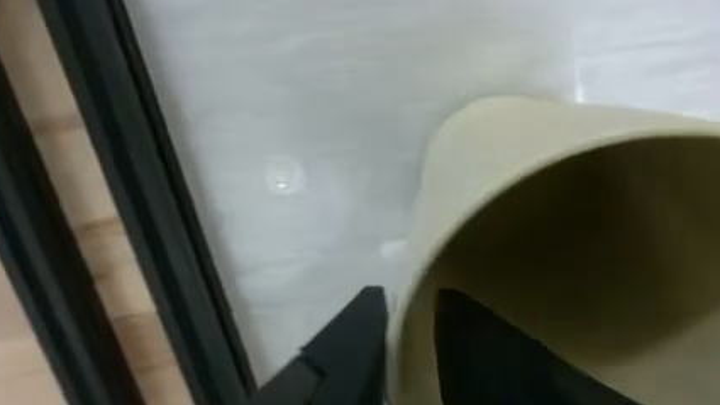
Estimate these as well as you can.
Q: how far ahead along the gripper direction is the black frame rail at (129, 160)
[A] 1 cm
[B] 10 cm
[C] 5 cm
[D] 2 cm
A: [B]
Q: Checking alignment with the black frame rail at (129, 160): does the arm go left or right?
[A] right
[B] left
A: [B]
